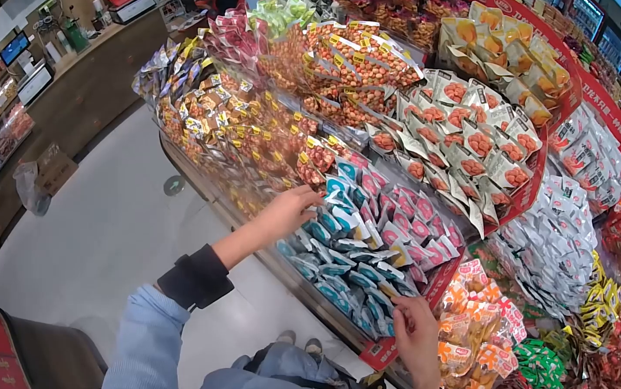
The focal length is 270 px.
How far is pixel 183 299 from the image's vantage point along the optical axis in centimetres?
33.8

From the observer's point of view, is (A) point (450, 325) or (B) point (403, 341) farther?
(A) point (450, 325)

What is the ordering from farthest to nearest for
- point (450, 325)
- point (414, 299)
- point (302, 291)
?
1. point (302, 291)
2. point (450, 325)
3. point (414, 299)

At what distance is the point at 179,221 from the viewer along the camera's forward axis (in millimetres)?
1571

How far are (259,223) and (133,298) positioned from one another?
0.220 meters

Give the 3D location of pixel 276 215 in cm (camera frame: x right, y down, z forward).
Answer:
(-5.1, 3.1, 39.5)

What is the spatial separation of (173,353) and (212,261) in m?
0.146

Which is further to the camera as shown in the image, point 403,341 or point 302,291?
point 302,291

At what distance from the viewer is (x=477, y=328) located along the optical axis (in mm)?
406

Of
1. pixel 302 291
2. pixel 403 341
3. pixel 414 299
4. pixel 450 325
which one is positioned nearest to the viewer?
pixel 403 341

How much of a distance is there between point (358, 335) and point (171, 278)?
0.491 meters

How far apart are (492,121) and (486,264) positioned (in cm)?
29.6

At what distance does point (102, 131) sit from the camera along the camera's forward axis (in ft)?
5.709

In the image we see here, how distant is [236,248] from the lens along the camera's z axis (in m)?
0.372

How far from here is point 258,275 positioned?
1.284 meters

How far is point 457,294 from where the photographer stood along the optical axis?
43.9cm

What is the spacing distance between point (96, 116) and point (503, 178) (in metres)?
2.438

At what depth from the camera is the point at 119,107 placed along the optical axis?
1.740 metres

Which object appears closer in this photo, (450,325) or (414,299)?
(414,299)

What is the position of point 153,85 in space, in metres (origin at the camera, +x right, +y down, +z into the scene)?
(-0.493, -0.361, 0.702)

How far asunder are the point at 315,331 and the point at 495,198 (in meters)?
1.166

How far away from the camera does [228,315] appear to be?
4.109 ft

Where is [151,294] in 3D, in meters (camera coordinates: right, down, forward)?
(-0.215, 0.135, 0.300)
